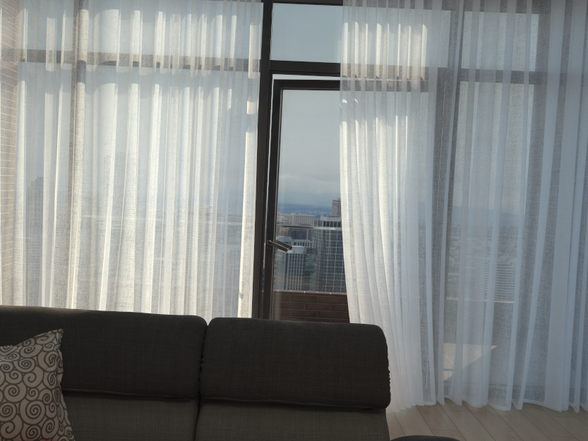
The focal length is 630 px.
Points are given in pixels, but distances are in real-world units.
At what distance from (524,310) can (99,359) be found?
266 cm

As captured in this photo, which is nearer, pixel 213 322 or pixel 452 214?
pixel 213 322

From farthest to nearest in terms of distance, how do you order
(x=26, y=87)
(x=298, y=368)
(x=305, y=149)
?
(x=305, y=149), (x=26, y=87), (x=298, y=368)

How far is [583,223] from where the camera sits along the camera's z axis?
3.84 m

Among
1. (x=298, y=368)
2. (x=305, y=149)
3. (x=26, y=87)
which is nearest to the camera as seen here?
(x=298, y=368)

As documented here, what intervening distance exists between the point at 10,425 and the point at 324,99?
289 centimetres

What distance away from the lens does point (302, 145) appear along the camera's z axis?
417cm

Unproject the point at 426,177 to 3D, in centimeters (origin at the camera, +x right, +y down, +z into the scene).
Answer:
(77, -25, 370)

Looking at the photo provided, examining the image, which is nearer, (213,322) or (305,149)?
(213,322)

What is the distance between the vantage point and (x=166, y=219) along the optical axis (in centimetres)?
372

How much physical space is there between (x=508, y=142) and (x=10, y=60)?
3.01 m

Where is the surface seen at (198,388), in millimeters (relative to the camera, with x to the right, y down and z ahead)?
(-325, 568, 2104)

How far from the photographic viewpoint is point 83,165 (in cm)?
368

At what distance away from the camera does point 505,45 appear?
370 centimetres

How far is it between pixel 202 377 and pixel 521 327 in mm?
2437

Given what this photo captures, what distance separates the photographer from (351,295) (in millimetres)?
3538

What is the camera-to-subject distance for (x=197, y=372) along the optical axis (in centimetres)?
211

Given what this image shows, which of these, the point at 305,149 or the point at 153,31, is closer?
the point at 153,31

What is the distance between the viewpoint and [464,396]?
12.7 ft

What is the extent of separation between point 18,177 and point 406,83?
95.2 inches

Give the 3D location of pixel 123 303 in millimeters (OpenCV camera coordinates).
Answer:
(-1061, 513, 3846)

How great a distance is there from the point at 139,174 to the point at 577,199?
2.59 m

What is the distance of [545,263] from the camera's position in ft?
12.7
